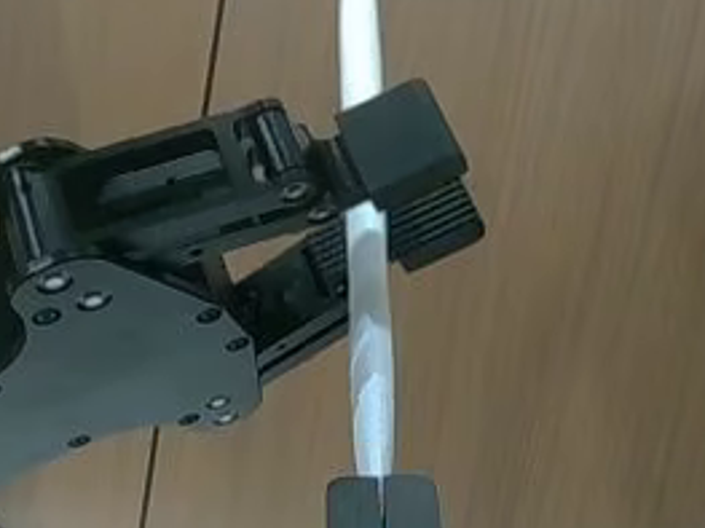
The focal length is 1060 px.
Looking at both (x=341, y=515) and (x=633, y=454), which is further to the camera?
(x=633, y=454)

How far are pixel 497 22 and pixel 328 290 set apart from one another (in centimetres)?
28.1

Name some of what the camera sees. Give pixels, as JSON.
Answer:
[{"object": "straw", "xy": [365, 331]}]

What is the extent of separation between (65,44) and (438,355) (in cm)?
36.8

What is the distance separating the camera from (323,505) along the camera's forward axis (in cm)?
54.9

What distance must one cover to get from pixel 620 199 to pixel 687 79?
0.053m

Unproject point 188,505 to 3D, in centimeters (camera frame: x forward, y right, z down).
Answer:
(62.8, -10.0, 14.7)

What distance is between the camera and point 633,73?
0.431 meters

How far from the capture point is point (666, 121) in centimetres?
42.2

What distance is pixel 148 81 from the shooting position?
0.649m

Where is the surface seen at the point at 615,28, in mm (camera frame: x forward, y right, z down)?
(436, 105, -94)

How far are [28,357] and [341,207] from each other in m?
0.067

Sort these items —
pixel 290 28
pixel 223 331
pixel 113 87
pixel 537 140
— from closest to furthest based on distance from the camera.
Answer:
pixel 223 331 < pixel 537 140 < pixel 290 28 < pixel 113 87

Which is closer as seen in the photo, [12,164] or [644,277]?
[12,164]

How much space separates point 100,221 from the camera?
18.1cm

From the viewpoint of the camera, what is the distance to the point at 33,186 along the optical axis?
0.180m

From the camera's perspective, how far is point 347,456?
1.762ft

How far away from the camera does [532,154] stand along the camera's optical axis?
0.462m
